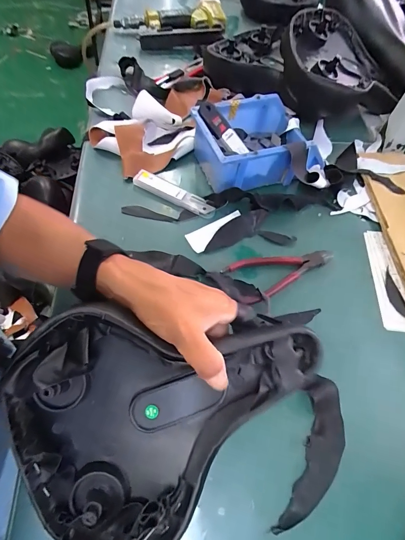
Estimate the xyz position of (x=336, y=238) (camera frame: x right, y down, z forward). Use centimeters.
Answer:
(18.9, -4.4, 44.9)

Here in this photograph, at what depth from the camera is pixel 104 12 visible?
1.918 metres

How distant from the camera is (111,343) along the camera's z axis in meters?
0.245

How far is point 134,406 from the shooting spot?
0.250m

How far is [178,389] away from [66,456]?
0.106 m

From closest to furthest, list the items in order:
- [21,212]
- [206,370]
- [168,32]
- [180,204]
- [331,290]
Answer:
[206,370], [21,212], [331,290], [180,204], [168,32]

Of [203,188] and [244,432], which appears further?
[203,188]

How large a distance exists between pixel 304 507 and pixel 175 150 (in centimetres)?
46.5

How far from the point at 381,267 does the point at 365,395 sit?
173mm

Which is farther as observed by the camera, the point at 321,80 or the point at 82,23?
the point at 82,23

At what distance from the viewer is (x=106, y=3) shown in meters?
1.838

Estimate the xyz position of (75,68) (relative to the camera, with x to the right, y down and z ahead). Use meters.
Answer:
(-0.686, -1.093, 1.725)

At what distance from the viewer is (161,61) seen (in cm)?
65.4

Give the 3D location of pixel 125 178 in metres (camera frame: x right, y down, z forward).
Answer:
(-0.115, -0.136, 0.475)

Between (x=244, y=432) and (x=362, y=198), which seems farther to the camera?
(x=362, y=198)

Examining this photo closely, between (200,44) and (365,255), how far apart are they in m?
0.551

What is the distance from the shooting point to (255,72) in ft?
1.793

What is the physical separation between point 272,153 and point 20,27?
244.4 centimetres

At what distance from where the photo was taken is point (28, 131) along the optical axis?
1.520 meters

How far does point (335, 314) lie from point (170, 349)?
0.245m

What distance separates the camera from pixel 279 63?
578mm

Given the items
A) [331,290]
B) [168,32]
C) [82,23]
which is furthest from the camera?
[82,23]

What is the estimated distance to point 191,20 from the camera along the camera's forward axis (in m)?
0.682
